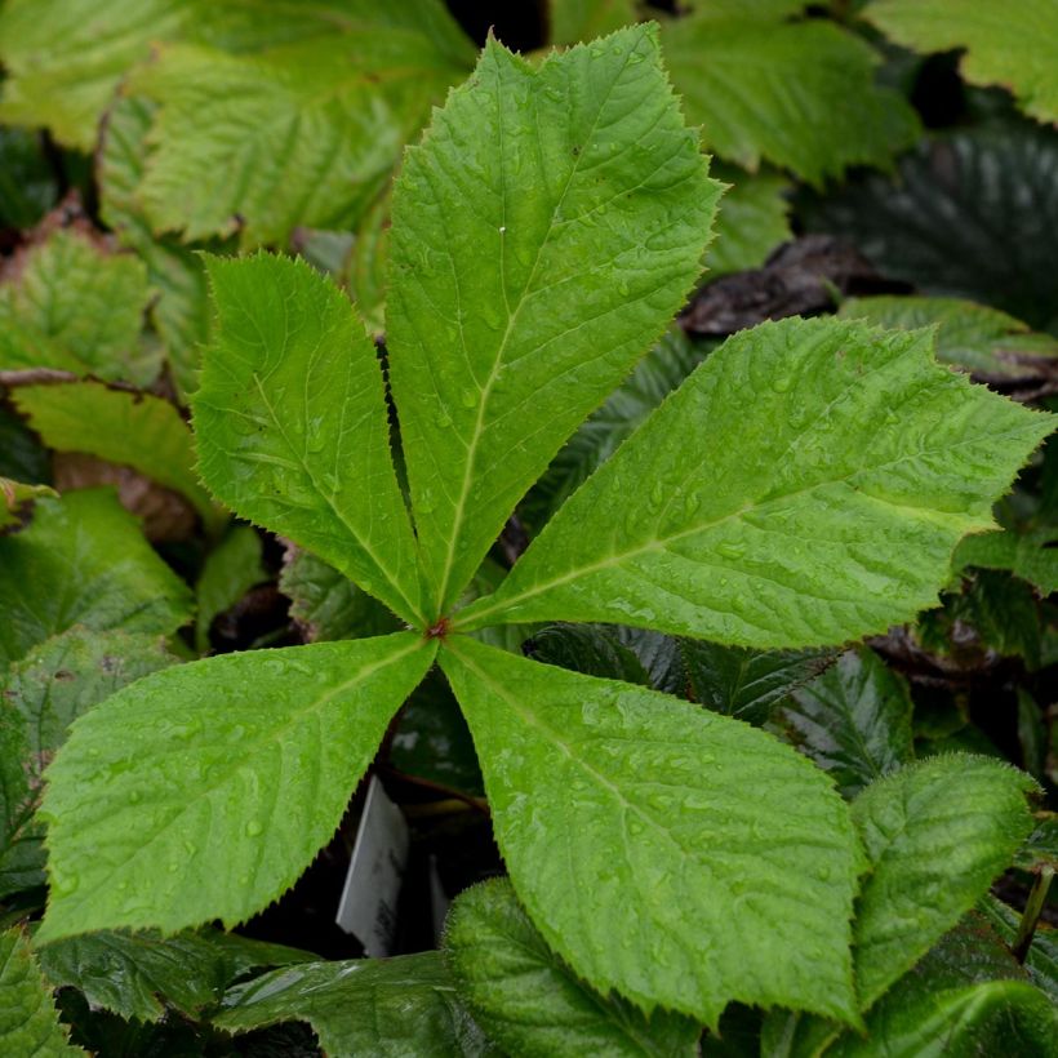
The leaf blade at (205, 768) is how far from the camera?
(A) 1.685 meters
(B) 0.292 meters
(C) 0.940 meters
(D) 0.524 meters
D
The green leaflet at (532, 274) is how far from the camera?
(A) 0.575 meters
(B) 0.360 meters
A
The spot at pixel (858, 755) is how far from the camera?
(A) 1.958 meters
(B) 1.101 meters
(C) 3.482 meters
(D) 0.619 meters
D
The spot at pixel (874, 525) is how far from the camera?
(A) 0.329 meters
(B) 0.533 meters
B
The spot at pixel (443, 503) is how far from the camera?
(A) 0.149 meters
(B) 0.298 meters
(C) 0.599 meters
C
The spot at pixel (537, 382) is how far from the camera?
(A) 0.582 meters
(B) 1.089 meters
A
